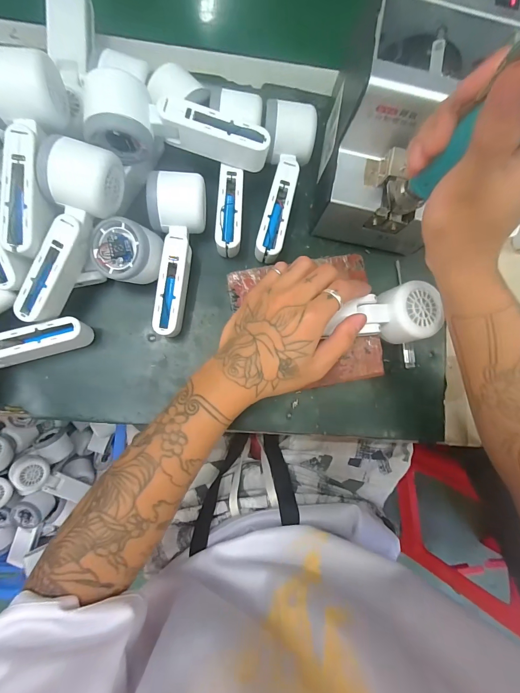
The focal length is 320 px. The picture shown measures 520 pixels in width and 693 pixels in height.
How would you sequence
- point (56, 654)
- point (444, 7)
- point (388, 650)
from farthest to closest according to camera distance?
point (444, 7) > point (388, 650) > point (56, 654)

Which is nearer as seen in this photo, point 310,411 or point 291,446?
point 310,411

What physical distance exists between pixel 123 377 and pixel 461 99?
35.5cm

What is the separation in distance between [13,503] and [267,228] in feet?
2.31

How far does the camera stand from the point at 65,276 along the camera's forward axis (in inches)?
11.88

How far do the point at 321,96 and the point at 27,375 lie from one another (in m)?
0.46

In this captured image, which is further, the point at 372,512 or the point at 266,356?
the point at 372,512

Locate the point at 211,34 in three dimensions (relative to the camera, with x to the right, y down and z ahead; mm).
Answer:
(-136, -873, 908)

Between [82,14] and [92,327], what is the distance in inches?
12.78

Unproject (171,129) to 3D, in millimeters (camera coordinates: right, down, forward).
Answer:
(-82, -203, 303)

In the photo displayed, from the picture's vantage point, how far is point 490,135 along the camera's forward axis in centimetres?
16.5

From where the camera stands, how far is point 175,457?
0.892ft

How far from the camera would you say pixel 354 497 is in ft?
1.60

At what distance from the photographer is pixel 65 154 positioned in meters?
0.27

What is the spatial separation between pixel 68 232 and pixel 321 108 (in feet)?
1.08

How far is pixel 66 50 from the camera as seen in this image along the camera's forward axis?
336 millimetres

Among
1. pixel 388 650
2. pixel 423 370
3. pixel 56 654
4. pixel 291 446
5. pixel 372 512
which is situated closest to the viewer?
pixel 56 654

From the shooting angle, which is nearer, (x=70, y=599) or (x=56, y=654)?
(x=56, y=654)

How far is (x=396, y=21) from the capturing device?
0.28m

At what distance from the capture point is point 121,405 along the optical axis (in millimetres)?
343

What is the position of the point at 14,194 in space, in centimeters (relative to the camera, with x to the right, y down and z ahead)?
(-20.7, -12.8, 27.3)

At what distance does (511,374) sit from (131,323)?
357 mm

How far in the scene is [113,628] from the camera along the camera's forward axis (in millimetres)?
232
